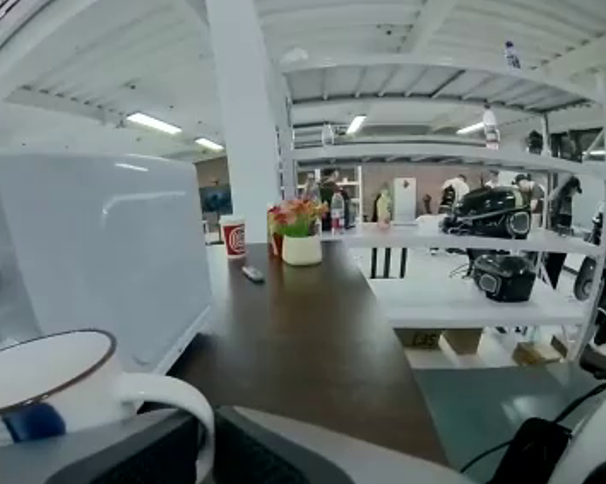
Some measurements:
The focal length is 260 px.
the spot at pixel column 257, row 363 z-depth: 278 millimeters
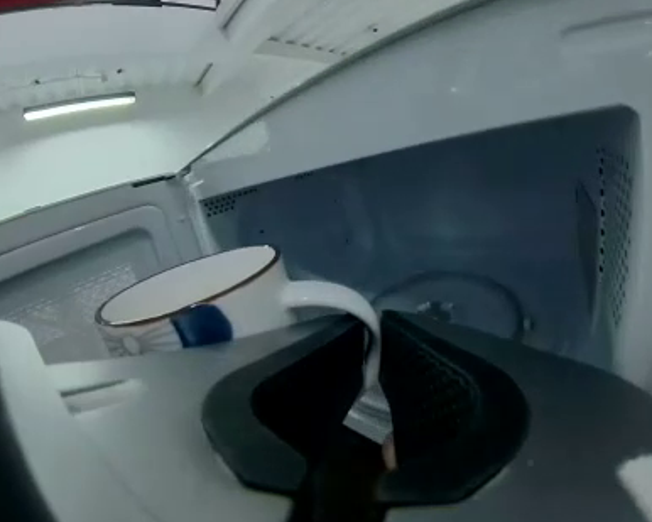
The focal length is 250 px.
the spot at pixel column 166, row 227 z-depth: 197 millimeters
